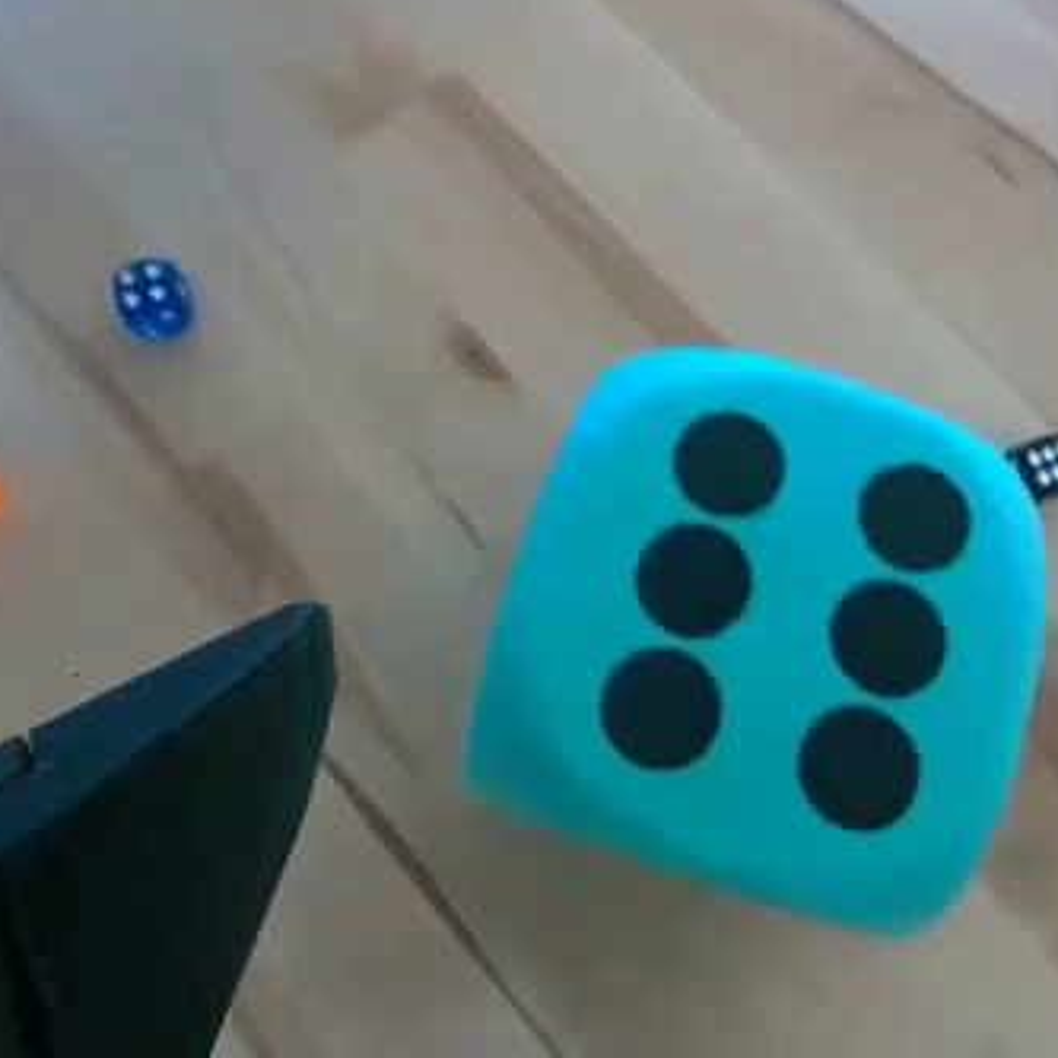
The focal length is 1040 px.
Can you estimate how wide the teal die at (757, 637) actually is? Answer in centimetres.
roughly 7.8 cm
